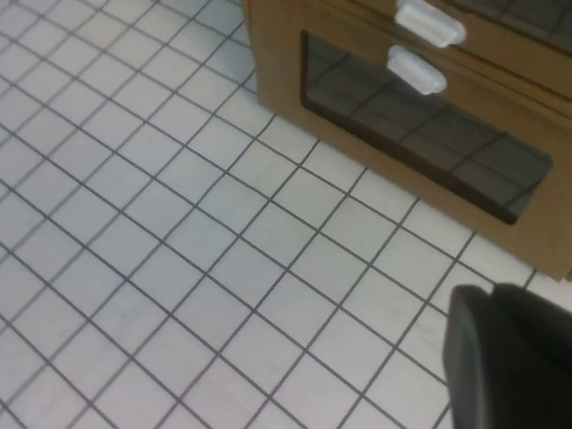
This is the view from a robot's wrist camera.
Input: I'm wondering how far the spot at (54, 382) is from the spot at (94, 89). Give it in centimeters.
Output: 27.7
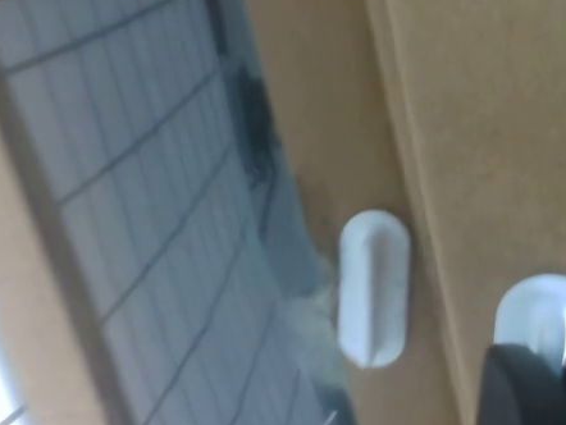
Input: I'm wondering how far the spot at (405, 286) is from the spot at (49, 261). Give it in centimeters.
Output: 10.1
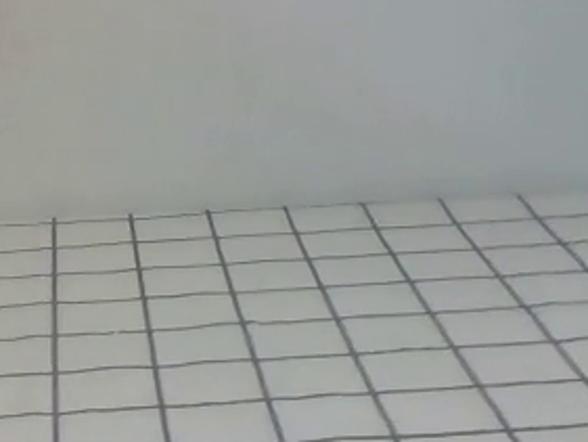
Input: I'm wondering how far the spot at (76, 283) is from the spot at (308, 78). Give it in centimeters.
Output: 19.4
